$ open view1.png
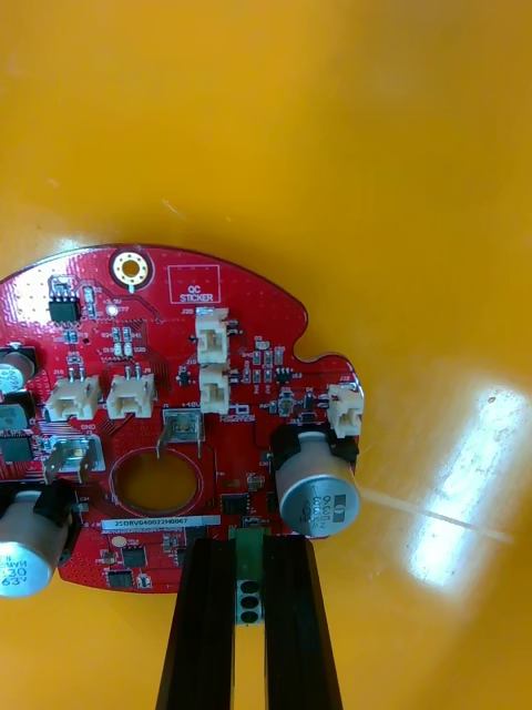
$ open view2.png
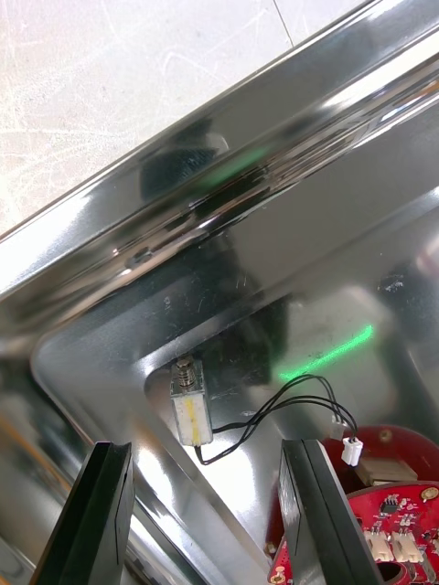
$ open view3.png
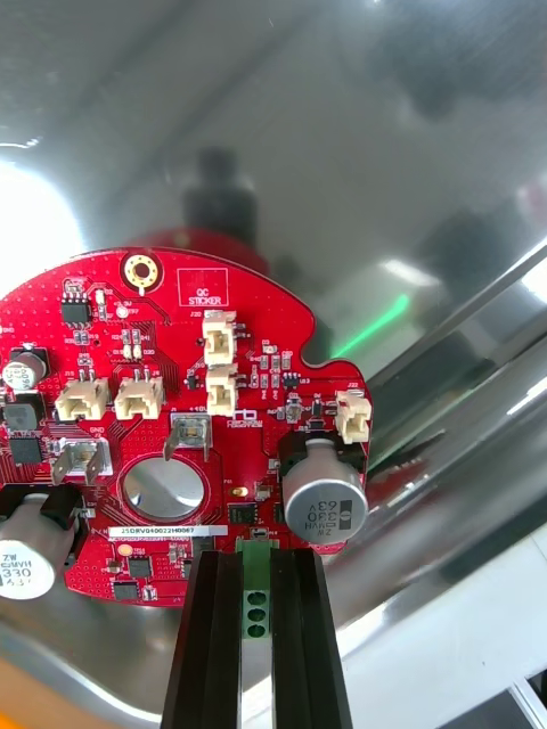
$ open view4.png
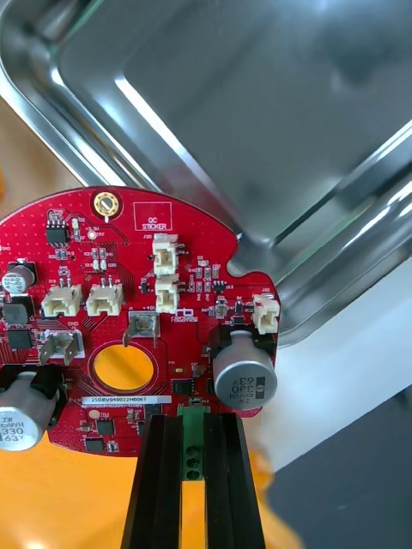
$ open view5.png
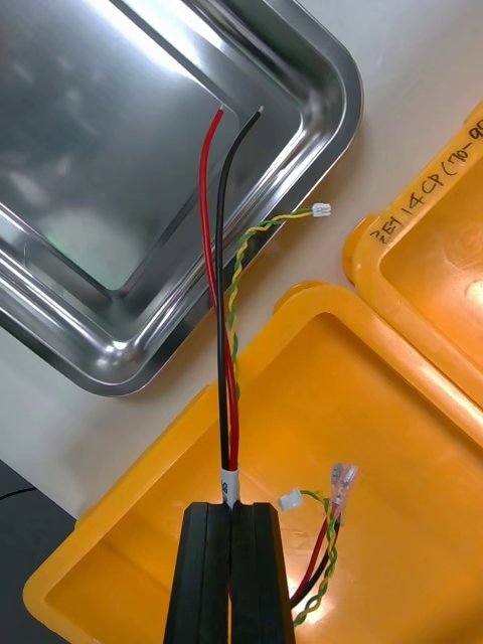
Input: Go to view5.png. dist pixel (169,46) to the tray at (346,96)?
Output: 4.5 in
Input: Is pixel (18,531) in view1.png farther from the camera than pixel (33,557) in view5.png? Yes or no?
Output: no
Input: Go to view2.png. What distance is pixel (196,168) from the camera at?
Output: 3.0 in
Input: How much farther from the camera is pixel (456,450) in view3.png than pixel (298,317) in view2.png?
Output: 1.1 in
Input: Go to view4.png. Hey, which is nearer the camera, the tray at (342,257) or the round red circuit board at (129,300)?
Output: the round red circuit board
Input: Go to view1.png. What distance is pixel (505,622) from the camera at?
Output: 4.9 in
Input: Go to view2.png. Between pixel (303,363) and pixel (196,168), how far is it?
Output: 3.2 in
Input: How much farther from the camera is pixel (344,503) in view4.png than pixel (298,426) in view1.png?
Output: 8.0 in
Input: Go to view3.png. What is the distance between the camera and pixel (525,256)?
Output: 5.3 in
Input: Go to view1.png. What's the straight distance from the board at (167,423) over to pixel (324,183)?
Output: 2.4 in
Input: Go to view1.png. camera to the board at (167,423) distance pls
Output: 3.6 in
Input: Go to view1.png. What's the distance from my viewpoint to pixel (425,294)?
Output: 3.8 in
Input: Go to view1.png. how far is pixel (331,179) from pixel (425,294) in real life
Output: 1.3 in
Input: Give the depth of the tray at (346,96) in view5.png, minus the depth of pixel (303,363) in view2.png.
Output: 3.3 in
